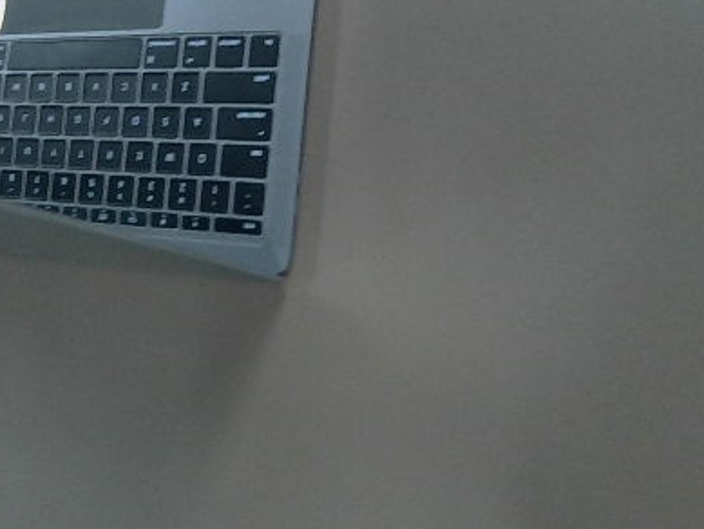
- Depth of pixel <565, 348> from the viewer (centimeters)? Answer in JSON.
- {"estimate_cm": 35.9}
- Would pixel <366, 71> be more than 50 cm from the camera in this shot? Answer in JSON.
- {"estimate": false}
- How far away from the viewer does pixel <51, 513> sit (centimeters)? Answer in JSON.
- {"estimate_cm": 44.3}
- Can you tell how far pixel <58, 395> is from the camera (centimeters)? Answer in JSON.
- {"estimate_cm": 44.6}
- Checking: how far is pixel <91, 345> from pixel <51, 513> (centimeters)? Answer in JSON.
- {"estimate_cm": 9.1}
- what's the real distance pixel <565, 348> to pixel <58, 395>
Use centimeters. Answer in JSON.
- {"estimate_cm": 26.3}
